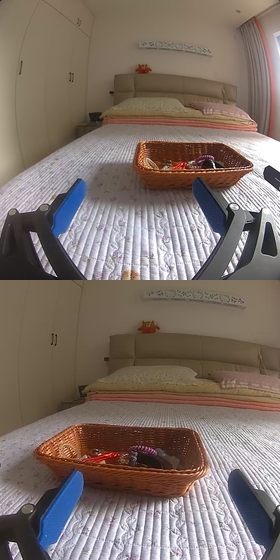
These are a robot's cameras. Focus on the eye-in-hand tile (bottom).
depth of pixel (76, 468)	0.241 metres.
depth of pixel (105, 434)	0.418 metres.
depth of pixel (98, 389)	1.290 metres.
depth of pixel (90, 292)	1.835 metres.
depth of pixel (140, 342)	1.733 metres.
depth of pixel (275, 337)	1.507 metres.
